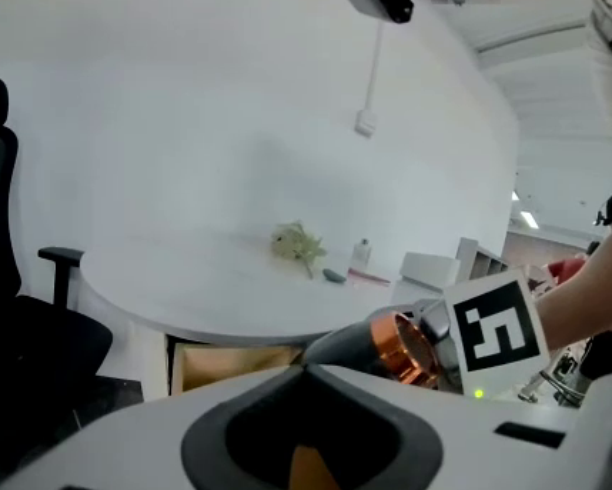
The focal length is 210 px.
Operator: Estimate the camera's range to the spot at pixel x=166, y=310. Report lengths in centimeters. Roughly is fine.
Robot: About 16 centimeters
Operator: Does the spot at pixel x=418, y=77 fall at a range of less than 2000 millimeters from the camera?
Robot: Yep
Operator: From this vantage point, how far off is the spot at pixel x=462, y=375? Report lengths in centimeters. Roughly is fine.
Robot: About 12 centimeters
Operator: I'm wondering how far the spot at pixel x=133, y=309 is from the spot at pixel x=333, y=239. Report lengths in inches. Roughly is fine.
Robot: About 31 inches
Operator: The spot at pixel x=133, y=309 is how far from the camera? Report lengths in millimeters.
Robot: About 141 millimeters
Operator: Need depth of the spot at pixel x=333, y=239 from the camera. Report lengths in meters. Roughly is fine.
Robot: About 0.89 meters
